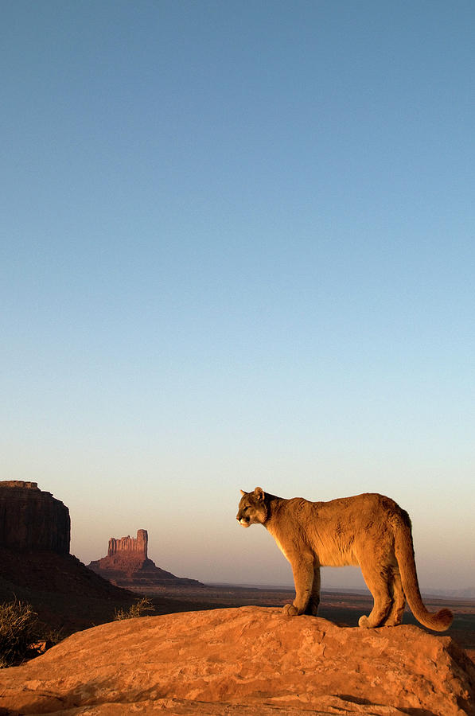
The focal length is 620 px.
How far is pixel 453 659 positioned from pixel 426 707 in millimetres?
1094

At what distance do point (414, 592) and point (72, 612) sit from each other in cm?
4871

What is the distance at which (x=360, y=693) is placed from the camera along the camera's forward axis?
666cm

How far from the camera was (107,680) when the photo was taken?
828 centimetres

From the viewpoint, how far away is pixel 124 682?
8.09m

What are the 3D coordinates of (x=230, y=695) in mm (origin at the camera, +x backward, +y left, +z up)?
(-7203, 83, -3903)

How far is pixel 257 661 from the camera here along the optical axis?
303 inches

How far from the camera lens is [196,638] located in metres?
8.88

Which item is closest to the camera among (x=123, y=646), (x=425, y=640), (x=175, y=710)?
(x=175, y=710)

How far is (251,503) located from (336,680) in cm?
369

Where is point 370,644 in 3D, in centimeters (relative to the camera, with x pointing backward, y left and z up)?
(-753, -161, -346)

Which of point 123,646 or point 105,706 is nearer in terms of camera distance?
point 105,706

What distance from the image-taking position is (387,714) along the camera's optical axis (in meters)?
6.01

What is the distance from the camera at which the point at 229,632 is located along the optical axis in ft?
28.7

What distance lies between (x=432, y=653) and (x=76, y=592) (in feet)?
212

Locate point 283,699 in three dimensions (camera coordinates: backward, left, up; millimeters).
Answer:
(-6559, -486, -3596)

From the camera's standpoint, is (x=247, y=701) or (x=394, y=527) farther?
(x=394, y=527)

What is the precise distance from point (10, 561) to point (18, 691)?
70.1m

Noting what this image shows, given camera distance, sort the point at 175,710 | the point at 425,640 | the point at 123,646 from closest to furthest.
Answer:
the point at 175,710, the point at 425,640, the point at 123,646

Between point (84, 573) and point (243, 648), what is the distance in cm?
7244

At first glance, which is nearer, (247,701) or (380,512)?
(247,701)

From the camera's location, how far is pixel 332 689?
6.77 metres

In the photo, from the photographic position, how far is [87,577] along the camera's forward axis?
240 ft
